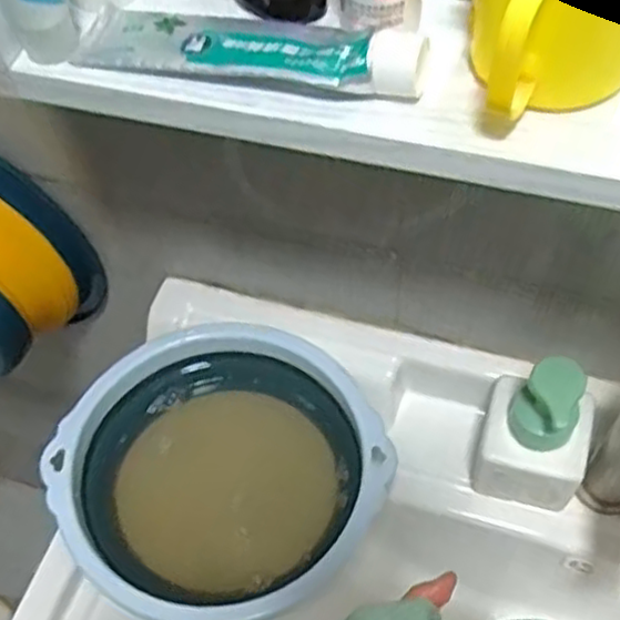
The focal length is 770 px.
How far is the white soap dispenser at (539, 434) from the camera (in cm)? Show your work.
Edges: (554, 357), (519, 504)
Real size ~ 11.0 cm
Size in the image = sqrt((554 - 519)**2 + (504 - 357)**2) = 151 px
Depth = focal length * real size / size in the image = 770 * 11.0 / 151 = 56.1 cm
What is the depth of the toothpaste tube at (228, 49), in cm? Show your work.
Edges: (79, 40), (425, 67)
Real size ~ 15.9 cm
Size in the image = sqrt((425 - 79)**2 + (67 - 40)**2) = 347 px
Depth = focal length * real size / size in the image = 770 * 15.9 / 347 = 35.3 cm
